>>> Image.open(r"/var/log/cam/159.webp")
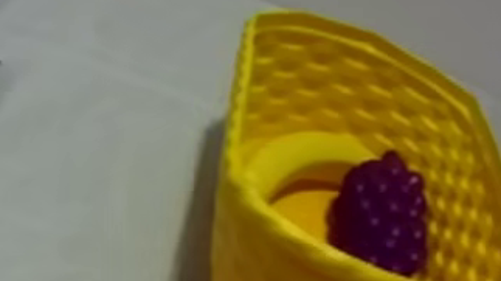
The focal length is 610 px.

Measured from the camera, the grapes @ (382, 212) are 37.3 cm away.
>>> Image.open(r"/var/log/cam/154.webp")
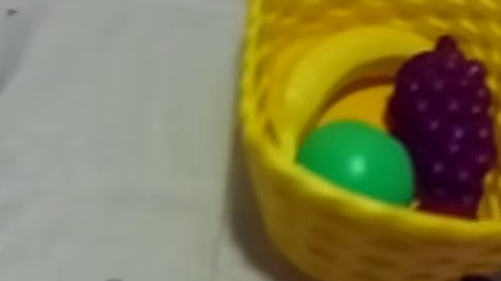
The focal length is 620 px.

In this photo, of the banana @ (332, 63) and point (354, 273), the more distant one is the banana @ (332, 63).
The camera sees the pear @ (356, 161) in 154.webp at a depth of 30.3 cm.
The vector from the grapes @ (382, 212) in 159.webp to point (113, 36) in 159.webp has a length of 27.2 cm.
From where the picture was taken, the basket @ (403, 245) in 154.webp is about 23.6 cm away.
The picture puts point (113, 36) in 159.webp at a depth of 50.2 cm.
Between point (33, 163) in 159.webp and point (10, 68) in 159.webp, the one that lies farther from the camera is point (10, 68) in 159.webp.
